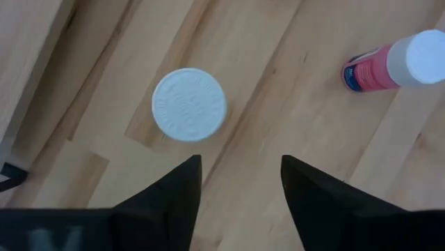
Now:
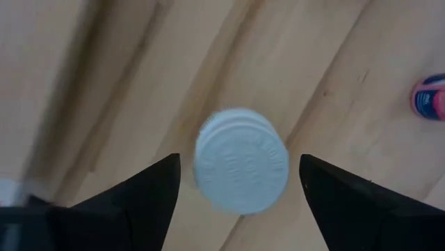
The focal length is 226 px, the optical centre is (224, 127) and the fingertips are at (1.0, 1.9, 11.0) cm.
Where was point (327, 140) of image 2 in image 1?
[277, 110]
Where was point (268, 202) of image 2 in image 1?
[210, 129]
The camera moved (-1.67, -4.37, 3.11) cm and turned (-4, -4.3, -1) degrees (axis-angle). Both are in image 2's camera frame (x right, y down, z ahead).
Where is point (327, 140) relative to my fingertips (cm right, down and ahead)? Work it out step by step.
Same point in image 1: (277, 110)
Lens distortion: small
Without the rotation = (277, 110) rotated by (4, 4.3, 1) degrees = (296, 95)
Shift in y = 95 - 140 = -45 px
Pixels from centre = 95 - 127 = -32 px
Depth = (focal length * move down - pixels from centre * move ahead) / shift = (226 * (-4.37) - (-32) * 3.11) / (-45) = (-987.62 - (-99.52)) / (-45) = -888.1 / (-45) = 19.7 cm
Right of the camera = (x - centre x) * depth / focal length = (327 - 224) * 19.7 / 226 = 9.0 cm
Down from the camera = (y - centre y) * depth / focal length = (140 - 127) * 19.7 / 226 = 1.1 cm
From the fingertips = (right, down, depth) - fingertips = (9.0, 1.1, 19.7) - (1.0, 1.9, 11.0) = (8.0, -0.8, 8.7) cm
Between the fingers? no
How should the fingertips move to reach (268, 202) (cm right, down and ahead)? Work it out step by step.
Same point in image 1: (210, 129)
Lens distortion: small
Without the rotation = (210, 129) rotated by (4, 4.3, 1) degrees = (227, 113)
Shift in y = 113 - 202 = -89 px
Pixels from centre = 113 - 127 = -14 px
Depth = (focal length * move down - pixels from centre * move ahead) / shift = (226 * (-4.37) - (-14) * 3.11) / (-89) = (-987.62 - (-43.54)) / (-89) = -944.08 / (-89) = 10.6 cm
Right of the camera = (x - centre x) * depth / focal length = (268 - 224) * 10.6 / 226 = 2.1 cm
Down from the camera = (y - centre y) * depth / focal length = (202 - 127) * 10.6 / 226 = 3.5 cm
From the fingertips = (right, down, depth) - fingertips = (2.1, 3.5, 10.6) - (1.0, 1.9, 11.0) = (1.1, 1.6, -0.4) cm
Between the fingers? maybe
